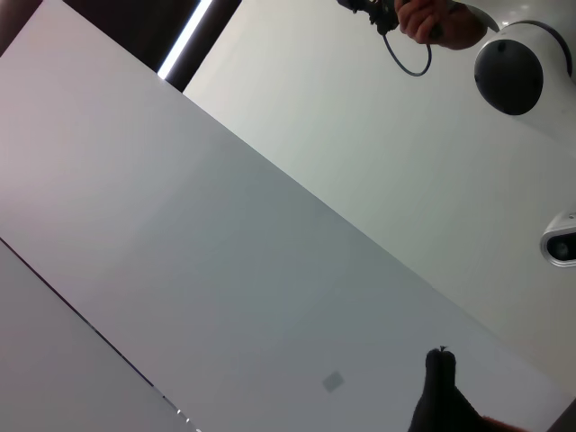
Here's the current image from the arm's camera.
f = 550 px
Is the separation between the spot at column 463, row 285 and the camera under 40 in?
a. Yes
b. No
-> b
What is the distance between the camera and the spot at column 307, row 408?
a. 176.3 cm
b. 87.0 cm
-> b
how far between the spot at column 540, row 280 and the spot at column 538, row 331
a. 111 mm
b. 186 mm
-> a
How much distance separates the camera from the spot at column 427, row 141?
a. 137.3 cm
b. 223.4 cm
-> a
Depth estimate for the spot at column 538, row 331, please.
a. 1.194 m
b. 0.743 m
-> a
